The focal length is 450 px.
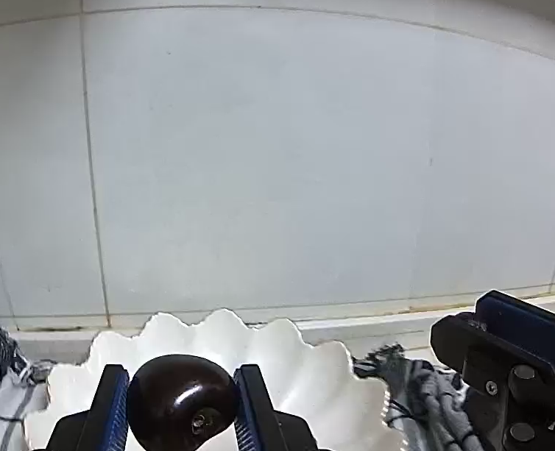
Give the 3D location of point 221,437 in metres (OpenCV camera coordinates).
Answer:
(-0.043, 0.185, 0.363)

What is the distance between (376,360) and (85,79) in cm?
39.6

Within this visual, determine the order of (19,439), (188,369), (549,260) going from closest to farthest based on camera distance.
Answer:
(188,369) < (19,439) < (549,260)

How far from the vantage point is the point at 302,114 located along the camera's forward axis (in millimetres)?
406

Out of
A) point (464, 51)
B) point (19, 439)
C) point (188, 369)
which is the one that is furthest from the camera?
point (464, 51)

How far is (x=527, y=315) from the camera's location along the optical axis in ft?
0.504

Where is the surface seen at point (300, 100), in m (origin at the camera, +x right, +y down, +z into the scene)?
(0.024, -0.113, 0.402)

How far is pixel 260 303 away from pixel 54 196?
9.26 inches

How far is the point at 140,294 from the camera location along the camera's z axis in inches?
17.15

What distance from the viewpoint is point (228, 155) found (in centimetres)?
40.6

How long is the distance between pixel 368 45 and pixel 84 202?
0.997 feet

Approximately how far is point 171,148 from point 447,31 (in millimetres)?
299

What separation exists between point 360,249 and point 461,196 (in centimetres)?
13.4

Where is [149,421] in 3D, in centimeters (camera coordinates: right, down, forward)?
(-3.0, 4.8, 10.0)

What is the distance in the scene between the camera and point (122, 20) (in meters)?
0.340

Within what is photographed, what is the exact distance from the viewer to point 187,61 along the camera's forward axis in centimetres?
36.6

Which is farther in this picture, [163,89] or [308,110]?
[308,110]

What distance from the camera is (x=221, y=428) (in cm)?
10.8

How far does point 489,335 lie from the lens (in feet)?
0.474

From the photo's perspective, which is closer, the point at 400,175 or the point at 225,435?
the point at 225,435

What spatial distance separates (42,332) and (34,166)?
17.9cm

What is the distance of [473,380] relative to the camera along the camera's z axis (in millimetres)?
138
